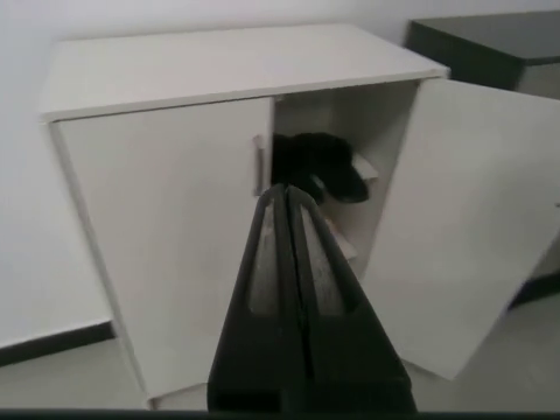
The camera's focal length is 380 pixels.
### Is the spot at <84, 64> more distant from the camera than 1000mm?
No.

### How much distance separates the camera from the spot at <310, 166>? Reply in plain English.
Its depth is about 662mm.

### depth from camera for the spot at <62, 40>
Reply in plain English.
Its depth is about 573mm.

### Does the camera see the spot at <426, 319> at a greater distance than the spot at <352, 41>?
Yes.

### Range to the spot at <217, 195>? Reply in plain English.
Somewhere near 536mm.

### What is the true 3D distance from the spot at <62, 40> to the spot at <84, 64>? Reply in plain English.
Best guess: 127mm.

